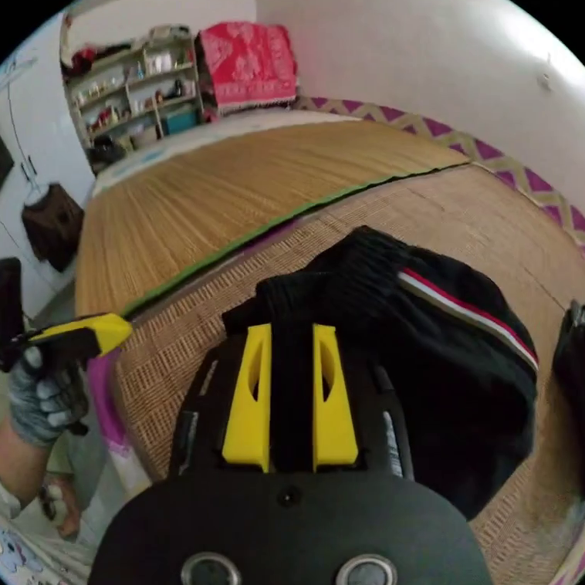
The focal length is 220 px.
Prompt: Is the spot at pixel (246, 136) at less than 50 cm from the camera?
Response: no

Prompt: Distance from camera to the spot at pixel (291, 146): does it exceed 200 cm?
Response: no

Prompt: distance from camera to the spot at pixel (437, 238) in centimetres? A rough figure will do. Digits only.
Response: 37

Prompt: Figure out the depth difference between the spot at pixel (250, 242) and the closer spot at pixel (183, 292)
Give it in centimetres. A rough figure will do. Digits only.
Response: 6

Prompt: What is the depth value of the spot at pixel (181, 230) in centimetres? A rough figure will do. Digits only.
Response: 39

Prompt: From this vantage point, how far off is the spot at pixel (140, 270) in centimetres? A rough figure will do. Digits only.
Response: 33

